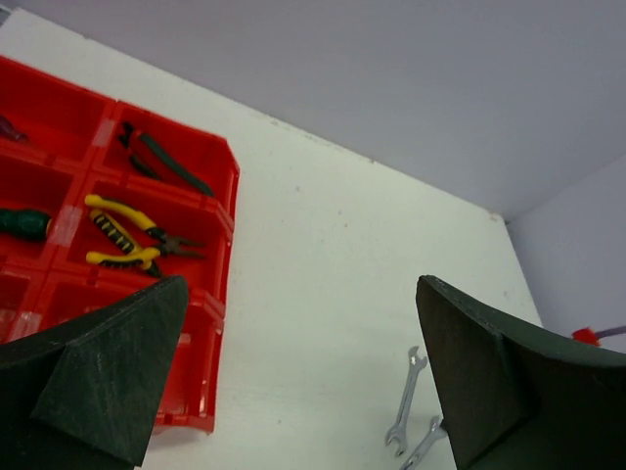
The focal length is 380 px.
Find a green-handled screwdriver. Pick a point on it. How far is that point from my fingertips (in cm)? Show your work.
Where the fingertips would meet: pixel (300, 282), depth ≈ 14.9 cm
Green-handled screwdriver: pixel (26, 224), depth ≈ 38.0 cm
Ahead = object depth − fingertip depth = 38.0 − 14.9 = 23.1 cm
Right of the fingertips ≈ -28.5 cm
Down from the fingertips ≈ -3.2 cm
Straight-line distance = √(ahead² + right² + down²) = √(23.1² + (-28.5)² + (-3.2)²) = 36.8 cm
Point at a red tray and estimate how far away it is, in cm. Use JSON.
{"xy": [85, 159], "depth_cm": 39.9}
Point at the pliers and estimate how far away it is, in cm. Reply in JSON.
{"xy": [140, 257], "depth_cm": 40.2}
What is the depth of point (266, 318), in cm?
50.6
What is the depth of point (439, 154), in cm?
82.8
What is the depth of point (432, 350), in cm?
12.9
